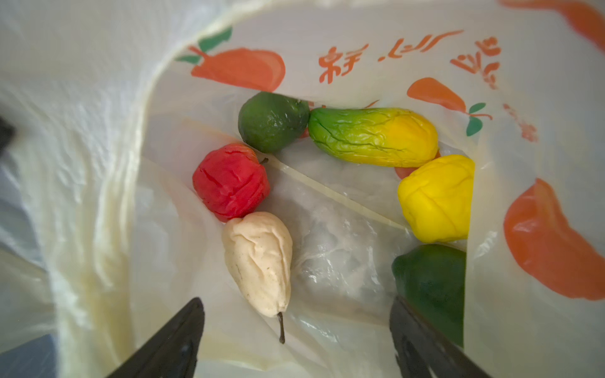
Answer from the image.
to get to the yellow fruit located at (435, 191), which way does the gripper go and how far on each axis
Give it in meters. Answer: 0.108 right, then 0.011 up, then 0.082 forward
